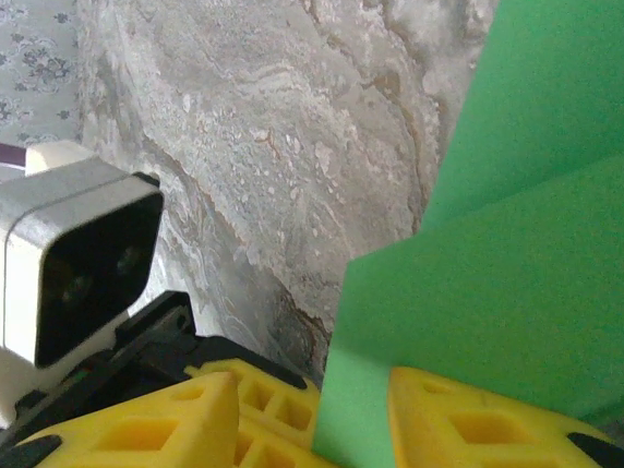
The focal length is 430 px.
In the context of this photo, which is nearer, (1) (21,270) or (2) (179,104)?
(1) (21,270)

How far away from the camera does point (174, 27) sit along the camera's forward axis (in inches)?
9.44

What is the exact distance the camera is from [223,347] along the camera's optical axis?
14.8cm

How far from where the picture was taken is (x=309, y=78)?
0.14 meters

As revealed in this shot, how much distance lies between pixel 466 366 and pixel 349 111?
0.08 meters

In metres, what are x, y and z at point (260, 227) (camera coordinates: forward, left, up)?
(0.178, 0.022, 0.003)

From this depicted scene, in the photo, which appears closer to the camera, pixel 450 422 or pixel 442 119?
pixel 450 422

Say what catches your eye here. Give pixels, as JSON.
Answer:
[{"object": "paper", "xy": [526, 240]}]

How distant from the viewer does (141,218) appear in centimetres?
11.2

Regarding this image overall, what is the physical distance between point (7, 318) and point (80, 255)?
0.85 inches

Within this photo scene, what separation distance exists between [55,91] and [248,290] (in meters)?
0.50

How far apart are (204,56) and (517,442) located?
206 millimetres

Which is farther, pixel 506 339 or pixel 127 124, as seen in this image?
pixel 127 124

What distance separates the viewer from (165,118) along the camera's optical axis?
10.37 inches

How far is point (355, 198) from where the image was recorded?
0.13m

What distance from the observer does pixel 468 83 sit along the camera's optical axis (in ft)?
0.32

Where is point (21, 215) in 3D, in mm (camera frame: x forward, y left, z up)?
(88, 61, 4)

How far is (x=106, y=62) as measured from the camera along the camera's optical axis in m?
0.38
